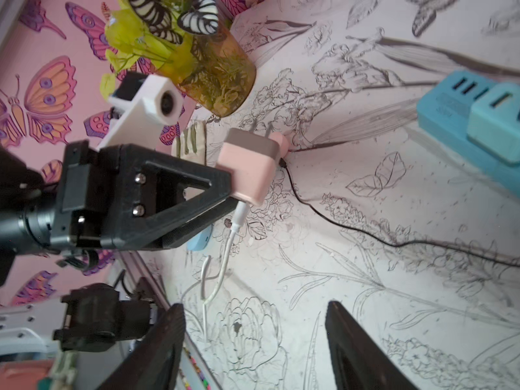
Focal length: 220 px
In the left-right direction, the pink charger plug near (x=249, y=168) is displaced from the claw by 0.5 centimetres to the left.
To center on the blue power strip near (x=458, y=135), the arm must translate right.
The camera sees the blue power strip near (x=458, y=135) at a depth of 19.3 centimetres.
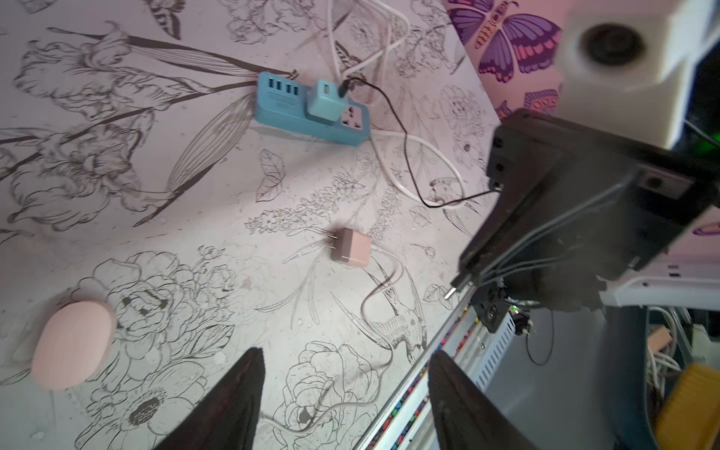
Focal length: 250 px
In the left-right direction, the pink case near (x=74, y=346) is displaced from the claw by 21.4 centimetres to the left.
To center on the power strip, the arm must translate left.
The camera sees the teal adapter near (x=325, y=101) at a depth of 29.0 centimetres.
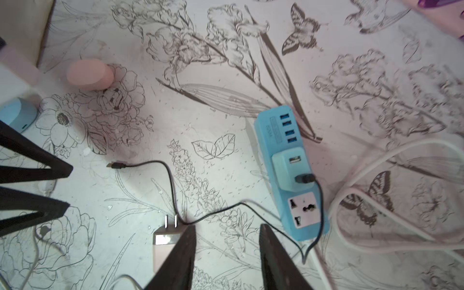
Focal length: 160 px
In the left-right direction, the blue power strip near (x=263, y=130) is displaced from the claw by 4.6 centimetres to the right.
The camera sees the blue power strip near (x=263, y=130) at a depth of 21.7 centimetres.
